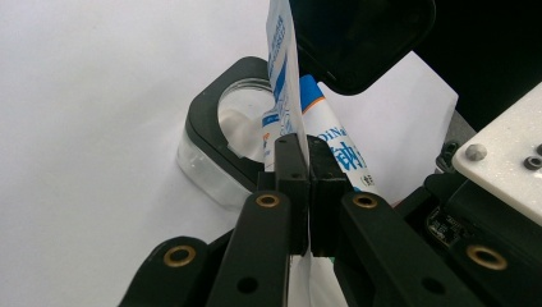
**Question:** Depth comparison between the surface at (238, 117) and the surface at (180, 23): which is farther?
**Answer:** the surface at (180, 23)

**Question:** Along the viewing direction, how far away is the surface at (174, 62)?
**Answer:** about 24.9 centimetres

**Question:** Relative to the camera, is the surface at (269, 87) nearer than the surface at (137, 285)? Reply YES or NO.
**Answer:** NO

